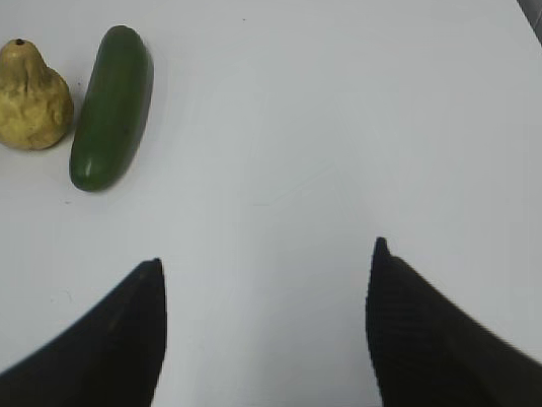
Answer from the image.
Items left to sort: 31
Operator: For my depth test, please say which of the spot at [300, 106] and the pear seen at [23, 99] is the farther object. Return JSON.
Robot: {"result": "spot at [300, 106]"}
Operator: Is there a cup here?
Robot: No, there is no cup in view.
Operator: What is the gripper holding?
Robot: Nothing
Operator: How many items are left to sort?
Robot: 31 items
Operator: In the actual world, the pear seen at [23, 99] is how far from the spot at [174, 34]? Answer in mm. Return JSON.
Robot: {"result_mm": 176}
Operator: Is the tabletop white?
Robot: Yes, the tabletop is white.
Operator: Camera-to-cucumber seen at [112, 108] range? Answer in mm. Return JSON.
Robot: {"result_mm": 399}
